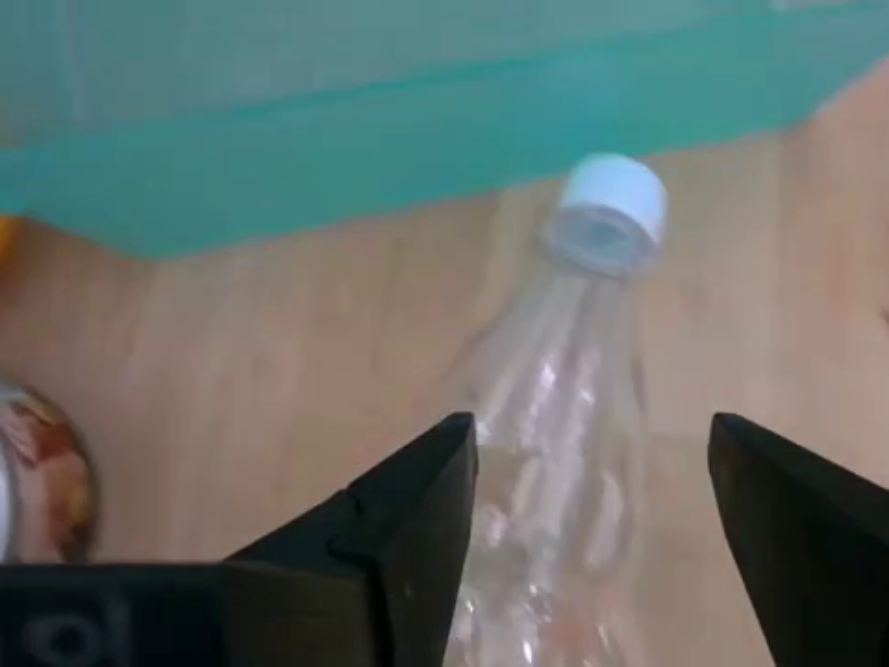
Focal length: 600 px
Input: Forward gap along the tool axis between gripper tips and the can near column 30, row 517? In cm, please. Tell me briefly.
Output: Looks like 1.4 cm.
Input: how far left-right is the can near column 30, row 517 relative to the hand
In cm, please. Reply in plain English.
Output: 12.3 cm to the left to line up with the can near column 30, row 517.
